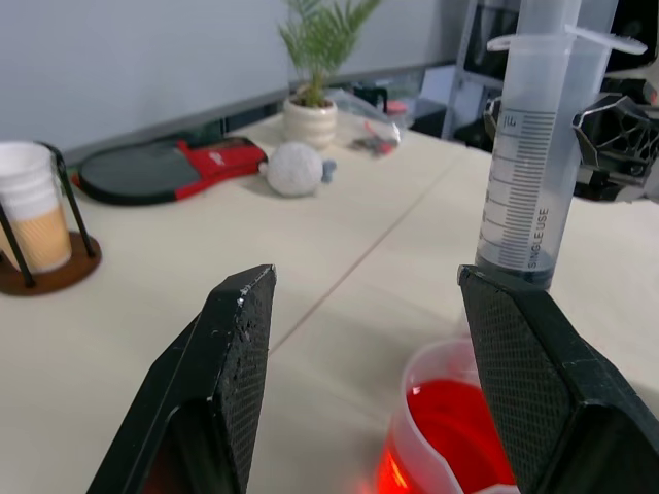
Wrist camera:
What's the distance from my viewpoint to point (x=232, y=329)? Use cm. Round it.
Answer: 7 cm
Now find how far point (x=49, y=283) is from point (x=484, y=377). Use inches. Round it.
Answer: 17 in
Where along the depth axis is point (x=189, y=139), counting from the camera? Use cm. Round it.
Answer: 66 cm
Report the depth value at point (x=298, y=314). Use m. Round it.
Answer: 0.40 m
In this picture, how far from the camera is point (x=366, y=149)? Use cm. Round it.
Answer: 75 cm
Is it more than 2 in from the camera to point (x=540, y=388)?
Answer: yes
